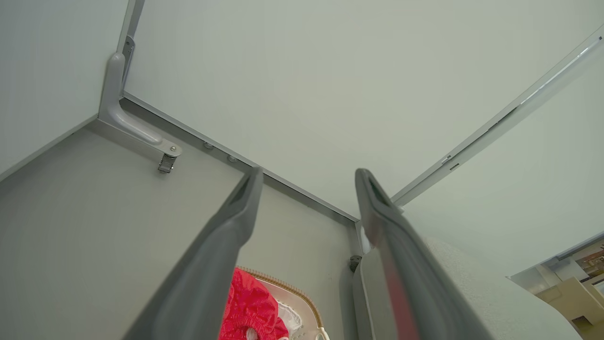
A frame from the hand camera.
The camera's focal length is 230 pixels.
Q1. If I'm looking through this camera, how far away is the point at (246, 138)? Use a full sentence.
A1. The camera sees the point at (246, 138) at a depth of 72.7 cm.

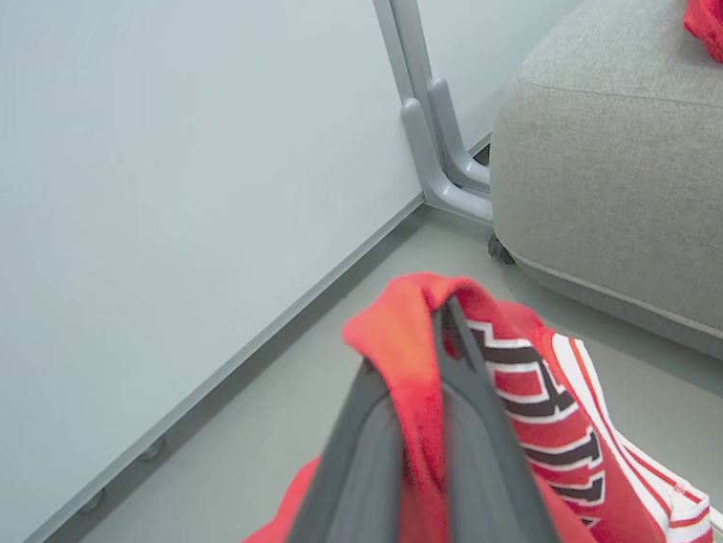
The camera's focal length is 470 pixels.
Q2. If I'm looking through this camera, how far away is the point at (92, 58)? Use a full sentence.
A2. The camera sees the point at (92, 58) at a depth of 43.9 cm.

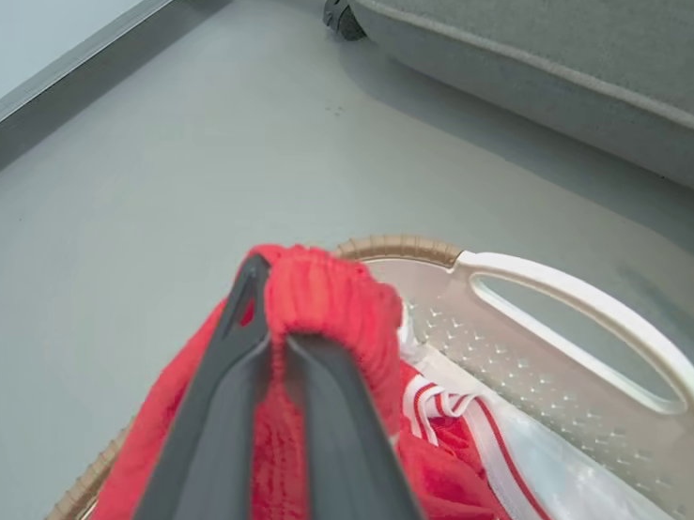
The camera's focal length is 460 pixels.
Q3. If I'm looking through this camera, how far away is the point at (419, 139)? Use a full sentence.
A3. The camera sees the point at (419, 139) at a depth of 46.8 cm.

